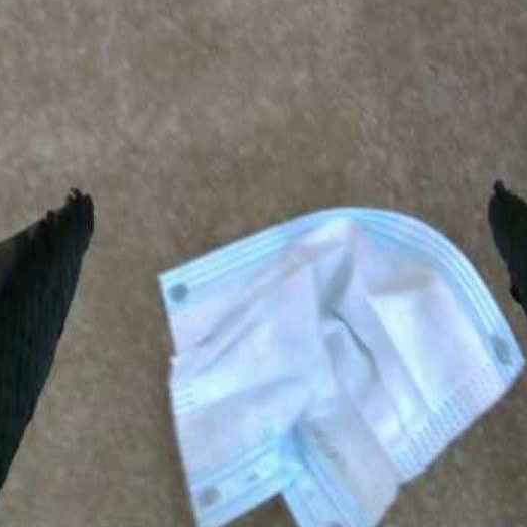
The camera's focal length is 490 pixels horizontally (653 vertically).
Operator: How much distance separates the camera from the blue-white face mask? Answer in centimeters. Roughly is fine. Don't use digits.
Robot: nineteen centimetres
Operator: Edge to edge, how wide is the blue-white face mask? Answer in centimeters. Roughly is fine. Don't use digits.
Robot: twelve centimetres
